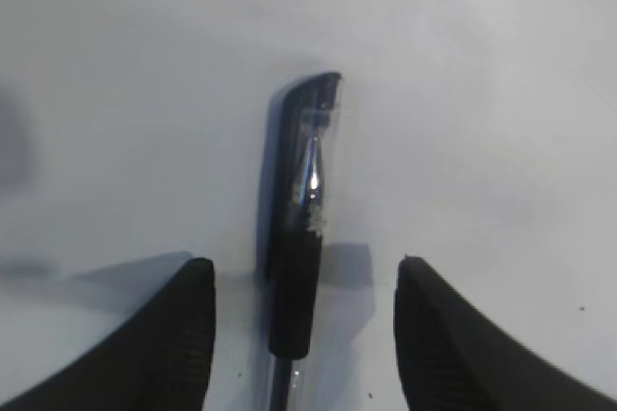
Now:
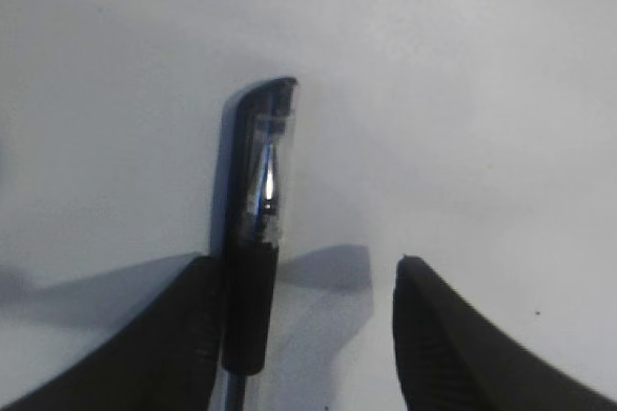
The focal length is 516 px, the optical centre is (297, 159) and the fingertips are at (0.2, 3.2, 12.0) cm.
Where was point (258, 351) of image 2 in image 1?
[303, 336]
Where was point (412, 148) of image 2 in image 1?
[446, 147]
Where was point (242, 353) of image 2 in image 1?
[288, 338]
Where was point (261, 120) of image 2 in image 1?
[306, 114]
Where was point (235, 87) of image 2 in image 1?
[282, 83]
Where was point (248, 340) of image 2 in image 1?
[294, 324]
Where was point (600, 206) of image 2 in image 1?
out of view
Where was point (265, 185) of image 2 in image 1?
[310, 176]
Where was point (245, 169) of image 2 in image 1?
[291, 162]
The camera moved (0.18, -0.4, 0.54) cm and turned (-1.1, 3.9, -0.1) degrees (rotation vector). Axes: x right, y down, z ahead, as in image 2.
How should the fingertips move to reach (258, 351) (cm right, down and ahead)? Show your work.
Same point in image 1: (303, 336)
Lens distortion: small
With the camera's turn undone = (303, 336) rotated by (1.1, -3.9, 0.1) degrees = (268, 325)
Shift in y = 325 − 351 = -26 px
Pixels from centre = 325 − 159 = 166 px
Depth = (focal length × move down − pixels from centre × move ahead) ÷ shift = (516 × (-0.4) − 166 × 0.54) ÷ (-26) = (-206.4 − 89.64) ÷ (-26) = -296.04 ÷ (-26) = 11.4 cm
Right of the camera = (x − centre x) × depth ÷ focal length = (258 − 297) × 11.4 ÷ 516 = -0.9 cm
Down from the camera = (y − centre y) × depth ÷ focal length = (351 − 159) × 11.4 ÷ 516 = 4.2 cm
Offset = (right, down, depth) − fingertips = (-0.9, 4.2, 11.4) − (0.2, 3.2, 12.0) = (-1.1, 1.0, -0.6) cm
Is that point where the fingertips would close? yes
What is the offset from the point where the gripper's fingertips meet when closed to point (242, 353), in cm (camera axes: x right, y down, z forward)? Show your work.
Same point in image 1: (288, 338)
Lens distortion: small
With the camera's turn undone = (288, 338) rotated by (1.1, -3.9, 0.1) degrees = (253, 328)
Shift in y = 328 − 353 = -25 px
Pixels from centre = 328 − 159 = 169 px
Depth = (focal length × move down − pixels from centre × move ahead) ÷ shift = (516 × (-0.4) − 169 × 0.54) ÷ (-25) = (-206.4 − 91.26) ÷ (-25) = -297.66 ÷ (-25) = 11.9 cm
Right of the camera = (x − centre x) × depth ÷ focal length = (242 − 297) × 11.9 ÷ 516 = -1.3 cm
Down from the camera = (y − centre y) × depth ÷ focal length = (353 − 159) × 11.9 ÷ 516 = 4.5 cm
Offset = (right, down, depth) − fingertips = (-1.3, 4.5, 11.9) − (0.2, 3.2, 12.0) = (-1.5, 1.3, -0.1) cm
Is that point where the fingertips would close? maybe
